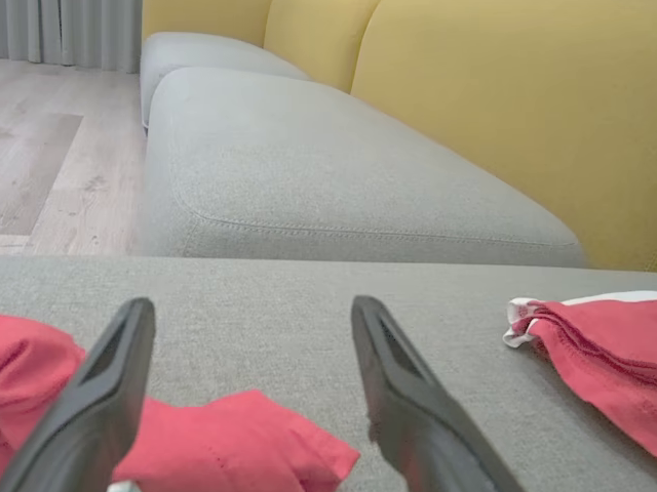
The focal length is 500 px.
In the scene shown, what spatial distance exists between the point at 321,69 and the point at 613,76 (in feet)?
3.764

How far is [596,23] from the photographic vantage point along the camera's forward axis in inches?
32.47

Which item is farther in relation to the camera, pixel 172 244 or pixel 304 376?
pixel 172 244

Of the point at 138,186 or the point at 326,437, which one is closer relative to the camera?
the point at 326,437

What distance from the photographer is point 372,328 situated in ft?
0.322

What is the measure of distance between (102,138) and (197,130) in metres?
1.250

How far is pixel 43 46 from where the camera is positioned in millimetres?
2980

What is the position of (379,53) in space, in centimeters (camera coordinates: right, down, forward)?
(13.5, -53.2, 145.4)

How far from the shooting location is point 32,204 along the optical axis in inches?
46.78

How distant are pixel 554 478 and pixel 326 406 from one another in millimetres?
97

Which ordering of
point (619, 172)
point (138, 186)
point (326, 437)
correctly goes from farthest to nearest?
1. point (138, 186)
2. point (619, 172)
3. point (326, 437)

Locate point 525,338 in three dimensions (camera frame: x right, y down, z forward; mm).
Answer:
(112, 54, 307)

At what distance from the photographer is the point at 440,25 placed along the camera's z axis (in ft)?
3.922

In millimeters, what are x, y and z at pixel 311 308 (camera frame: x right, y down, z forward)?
(-11, 38, 308)

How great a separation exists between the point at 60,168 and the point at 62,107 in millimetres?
853

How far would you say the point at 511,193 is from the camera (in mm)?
769

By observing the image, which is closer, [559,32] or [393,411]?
[393,411]

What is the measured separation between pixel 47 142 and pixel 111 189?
1.565 feet

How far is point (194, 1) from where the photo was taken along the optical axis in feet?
8.135

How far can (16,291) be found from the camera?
0.265 m

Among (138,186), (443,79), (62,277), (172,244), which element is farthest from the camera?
(138,186)

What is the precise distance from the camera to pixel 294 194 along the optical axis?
0.581m

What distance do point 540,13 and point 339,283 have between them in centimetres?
80.0
